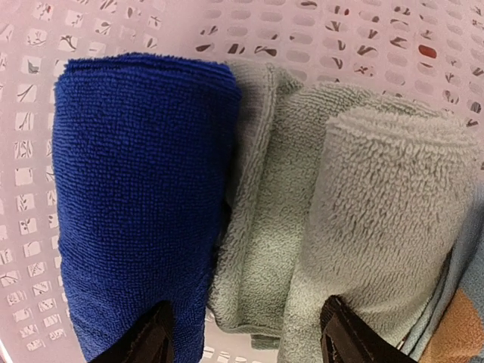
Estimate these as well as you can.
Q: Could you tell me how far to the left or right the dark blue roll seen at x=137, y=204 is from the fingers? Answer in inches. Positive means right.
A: -1.3
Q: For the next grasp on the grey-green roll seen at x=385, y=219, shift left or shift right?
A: right
